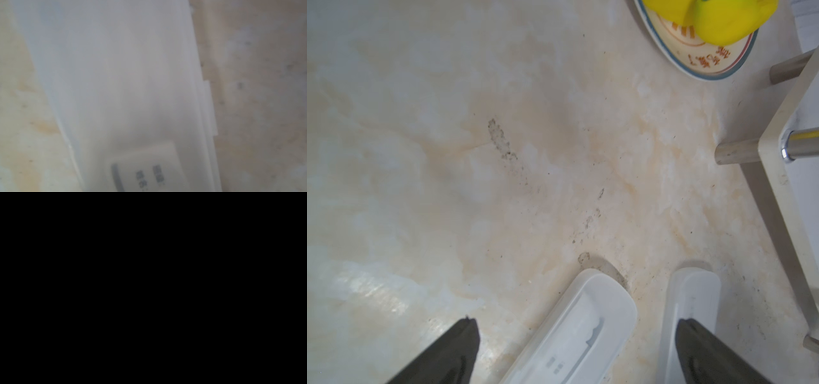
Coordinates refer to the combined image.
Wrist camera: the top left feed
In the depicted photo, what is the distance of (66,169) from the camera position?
0.09m

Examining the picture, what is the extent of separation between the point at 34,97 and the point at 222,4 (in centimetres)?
11.3

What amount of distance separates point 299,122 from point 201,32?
7.2 cm

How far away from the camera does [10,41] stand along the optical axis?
8.8cm

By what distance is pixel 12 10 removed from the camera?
87 mm

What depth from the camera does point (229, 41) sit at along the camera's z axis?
3.06 inches

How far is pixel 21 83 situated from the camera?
9.0 cm

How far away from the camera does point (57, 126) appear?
0.09 metres

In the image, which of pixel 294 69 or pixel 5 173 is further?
pixel 5 173

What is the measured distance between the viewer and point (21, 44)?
8.8 cm

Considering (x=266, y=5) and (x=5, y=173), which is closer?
(x=266, y=5)

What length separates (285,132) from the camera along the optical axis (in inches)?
3.08

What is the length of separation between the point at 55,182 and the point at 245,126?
12.3 centimetres

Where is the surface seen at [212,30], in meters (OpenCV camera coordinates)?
(0.031, -0.031, 0.078)

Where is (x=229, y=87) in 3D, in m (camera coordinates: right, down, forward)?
(0.042, -0.004, 0.080)

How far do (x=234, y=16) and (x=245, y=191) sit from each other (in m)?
0.09

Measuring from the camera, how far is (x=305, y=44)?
0.243 feet

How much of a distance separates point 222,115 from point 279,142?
37mm

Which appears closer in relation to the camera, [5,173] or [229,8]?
[229,8]

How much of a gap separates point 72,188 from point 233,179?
103mm

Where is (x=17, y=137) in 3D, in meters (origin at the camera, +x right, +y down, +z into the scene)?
(-0.085, 0.024, 0.093)
